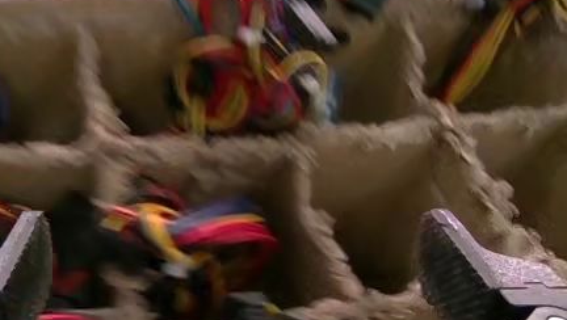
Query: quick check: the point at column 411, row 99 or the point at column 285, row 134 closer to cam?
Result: the point at column 285, row 134
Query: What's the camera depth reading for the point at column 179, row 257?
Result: Around 20.8 centimetres.
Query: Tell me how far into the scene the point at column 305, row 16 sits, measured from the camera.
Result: Maybe 28.4 centimetres.
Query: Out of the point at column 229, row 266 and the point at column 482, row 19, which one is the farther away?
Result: The point at column 482, row 19 is deeper.
